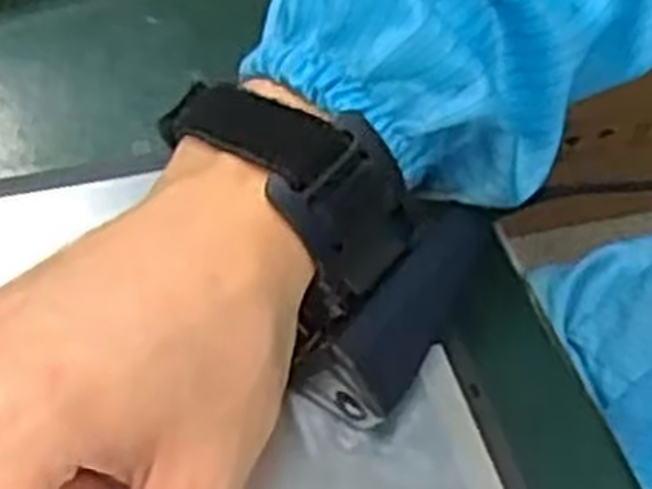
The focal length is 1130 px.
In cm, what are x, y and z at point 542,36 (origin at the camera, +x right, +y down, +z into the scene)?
(6.3, -6.0, 33.1)

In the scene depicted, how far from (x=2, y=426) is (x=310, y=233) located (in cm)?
9.6

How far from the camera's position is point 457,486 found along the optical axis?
1.103 ft

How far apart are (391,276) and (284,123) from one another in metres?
0.06

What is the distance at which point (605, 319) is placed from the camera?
0.59 metres

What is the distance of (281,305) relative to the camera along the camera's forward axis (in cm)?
30.0

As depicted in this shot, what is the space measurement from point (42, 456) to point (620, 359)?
0.37m

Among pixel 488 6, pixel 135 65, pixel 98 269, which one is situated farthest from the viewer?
pixel 135 65

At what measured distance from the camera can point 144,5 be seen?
0.49 metres

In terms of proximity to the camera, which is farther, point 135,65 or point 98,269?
point 135,65

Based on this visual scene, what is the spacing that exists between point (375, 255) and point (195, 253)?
63mm

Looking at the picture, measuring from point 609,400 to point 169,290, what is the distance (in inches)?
12.65

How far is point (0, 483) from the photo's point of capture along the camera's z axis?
254mm

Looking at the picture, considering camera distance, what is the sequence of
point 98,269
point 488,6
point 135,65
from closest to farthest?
point 98,269 → point 488,6 → point 135,65

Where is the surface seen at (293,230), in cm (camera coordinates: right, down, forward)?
(-0.9, -0.4, 30.2)

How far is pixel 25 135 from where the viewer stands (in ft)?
1.45

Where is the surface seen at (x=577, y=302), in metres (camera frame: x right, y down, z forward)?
(0.136, 0.032, 0.620)

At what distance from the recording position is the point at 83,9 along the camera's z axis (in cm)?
49.1

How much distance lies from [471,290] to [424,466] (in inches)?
3.97

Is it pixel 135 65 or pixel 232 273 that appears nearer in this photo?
pixel 232 273

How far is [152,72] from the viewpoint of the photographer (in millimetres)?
466

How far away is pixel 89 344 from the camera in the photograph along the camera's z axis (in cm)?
26.6
